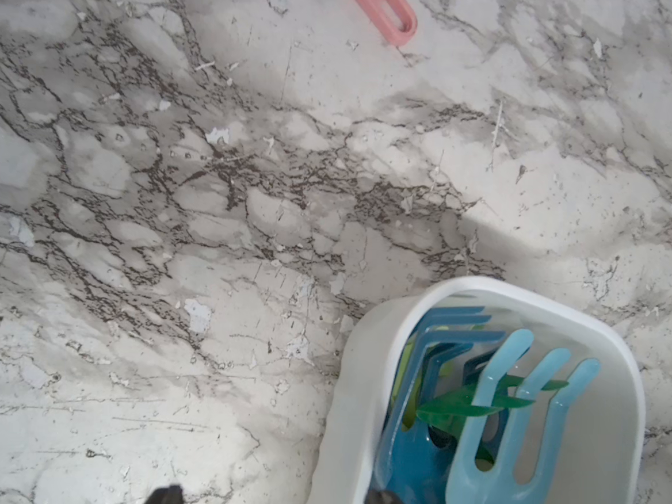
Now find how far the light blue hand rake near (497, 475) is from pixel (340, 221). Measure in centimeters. 14.4 centimeters
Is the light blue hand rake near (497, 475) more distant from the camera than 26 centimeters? nope
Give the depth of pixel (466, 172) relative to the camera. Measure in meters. 0.276 meters
